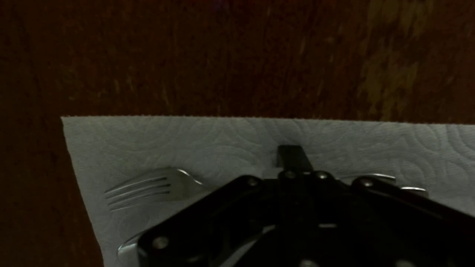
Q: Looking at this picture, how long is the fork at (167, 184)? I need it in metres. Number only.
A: 0.064
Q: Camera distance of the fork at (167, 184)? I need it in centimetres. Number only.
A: 17.6
